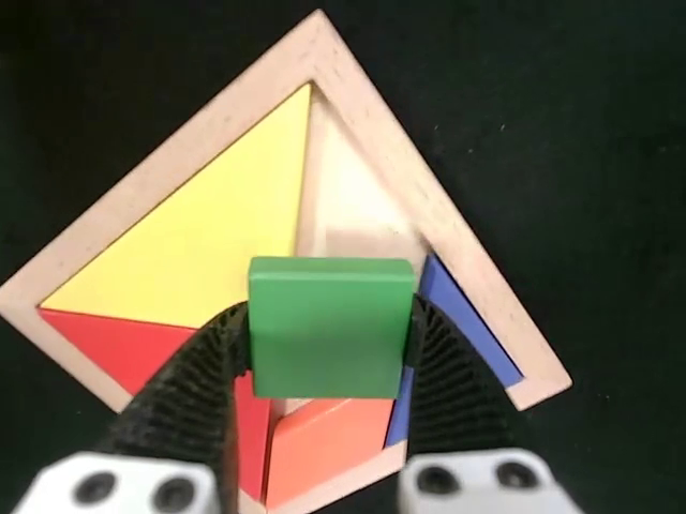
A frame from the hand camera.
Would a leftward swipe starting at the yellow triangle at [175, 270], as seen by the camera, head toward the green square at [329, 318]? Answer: no
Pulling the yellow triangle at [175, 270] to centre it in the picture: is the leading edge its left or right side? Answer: right
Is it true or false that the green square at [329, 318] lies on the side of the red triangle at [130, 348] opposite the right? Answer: false
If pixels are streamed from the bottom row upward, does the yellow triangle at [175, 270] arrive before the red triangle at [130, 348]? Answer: no
